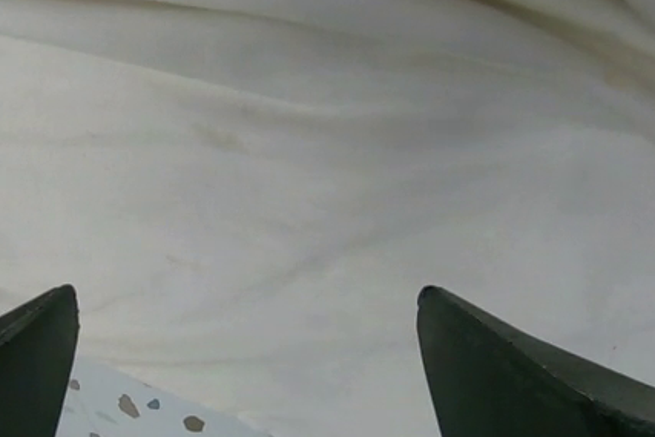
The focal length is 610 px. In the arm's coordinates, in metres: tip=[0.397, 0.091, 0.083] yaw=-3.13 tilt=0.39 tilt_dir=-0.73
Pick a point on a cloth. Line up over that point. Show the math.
Cloth: at (250, 91)
Going straight down, the gripper lands at: (308, 158)
Error right in the image ≈ -0.021 m
Error up in the image ≈ 0.022 m
Image right, in the arm's axes = (cos(yaw), sin(yaw)) = (cos(-3.13), sin(-3.13)) = (-1.000, -0.012)
Image up, in the arm's axes = (-sin(yaw), cos(yaw)) = (0.012, -1.000)
Move = error right × image right + error up × image up = -0.021 × (-1.000, -0.012) + 0.022 × (0.012, -1.000) = (0.021, -0.022) m
Target = tip + move = (0.397, 0.091) + (0.021, -0.022) = (0.418, 0.069) m
Distance to move = √(0.021² + (-0.022)²) = 0.030 m
Lined up already (within 0.02 m)? 0.030 ≥ 0.02, so no
